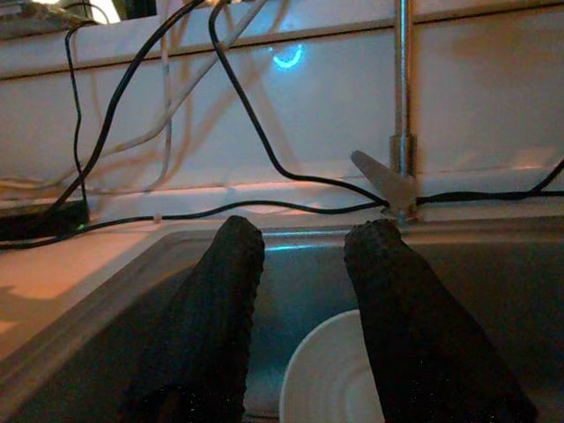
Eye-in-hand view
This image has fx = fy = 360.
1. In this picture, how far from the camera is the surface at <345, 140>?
41.3 cm
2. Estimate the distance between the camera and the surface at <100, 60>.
40.8 cm
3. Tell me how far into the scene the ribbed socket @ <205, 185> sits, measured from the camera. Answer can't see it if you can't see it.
can't see it
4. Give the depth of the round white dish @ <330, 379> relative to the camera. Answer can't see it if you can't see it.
34.1 cm
